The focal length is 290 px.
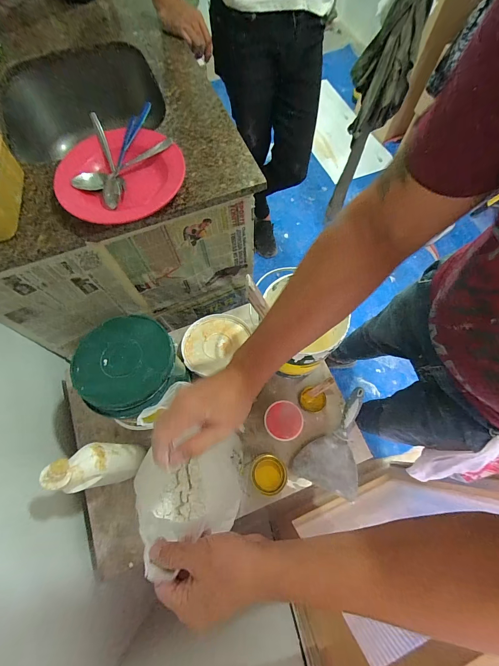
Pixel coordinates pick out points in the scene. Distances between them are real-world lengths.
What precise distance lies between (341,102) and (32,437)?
8.900 feet

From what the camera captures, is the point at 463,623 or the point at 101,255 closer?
the point at 463,623

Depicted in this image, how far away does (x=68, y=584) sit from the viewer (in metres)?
0.584

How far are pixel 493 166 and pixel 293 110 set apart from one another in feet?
3.406

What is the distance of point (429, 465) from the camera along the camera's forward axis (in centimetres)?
65.4

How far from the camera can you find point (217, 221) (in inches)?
24.19

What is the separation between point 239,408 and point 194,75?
768 mm

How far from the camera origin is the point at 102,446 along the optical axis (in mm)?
472

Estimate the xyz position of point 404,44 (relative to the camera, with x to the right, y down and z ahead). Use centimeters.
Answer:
(55.2, -102.5, 103.4)

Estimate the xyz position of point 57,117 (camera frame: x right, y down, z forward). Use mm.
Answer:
(-520, -581, 784)

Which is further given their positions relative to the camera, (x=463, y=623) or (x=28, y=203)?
(x=28, y=203)

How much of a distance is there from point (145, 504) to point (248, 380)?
370mm

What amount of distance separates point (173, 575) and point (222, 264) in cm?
61.8

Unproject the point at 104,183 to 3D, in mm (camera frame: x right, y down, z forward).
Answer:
(-256, -263, 513)

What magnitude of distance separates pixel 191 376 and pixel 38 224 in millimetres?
408

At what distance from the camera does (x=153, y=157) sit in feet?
1.746

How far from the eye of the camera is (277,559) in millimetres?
296

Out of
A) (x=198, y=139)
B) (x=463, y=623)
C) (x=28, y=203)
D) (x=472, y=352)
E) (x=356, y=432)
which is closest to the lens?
(x=463, y=623)

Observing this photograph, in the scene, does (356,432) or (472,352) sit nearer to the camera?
(472,352)

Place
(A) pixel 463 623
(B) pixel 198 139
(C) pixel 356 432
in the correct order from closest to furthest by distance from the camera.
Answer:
(A) pixel 463 623, (B) pixel 198 139, (C) pixel 356 432

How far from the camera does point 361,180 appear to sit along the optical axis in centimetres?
179.3

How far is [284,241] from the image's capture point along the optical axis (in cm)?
164.1

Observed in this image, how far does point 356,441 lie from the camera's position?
65.5 centimetres
